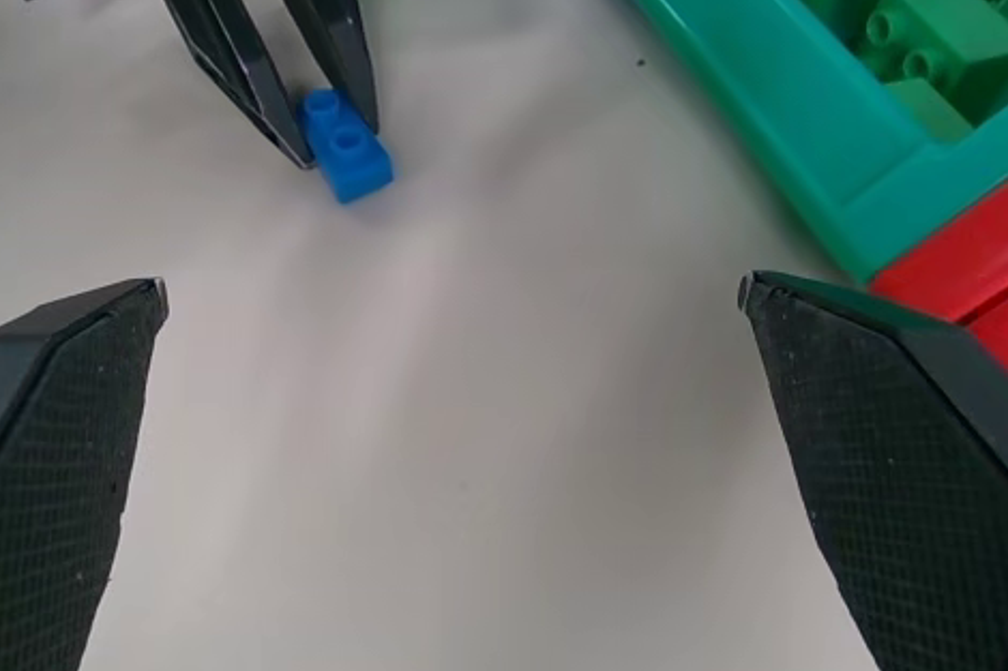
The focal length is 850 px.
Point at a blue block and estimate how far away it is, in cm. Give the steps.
Location: (350, 155)
Opposite edges: (316, 157), (369, 128)
Apparent span = sqrt((369 - 316)^2 + (157 - 128)^2) = 60 px
True span ≈ 1.6 cm
Depth = focal length * true span / apparent span = 850 * 1.6 / 60 = 22.7 cm
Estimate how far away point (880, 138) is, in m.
0.18
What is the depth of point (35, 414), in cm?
6.7
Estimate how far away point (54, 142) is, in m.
0.25
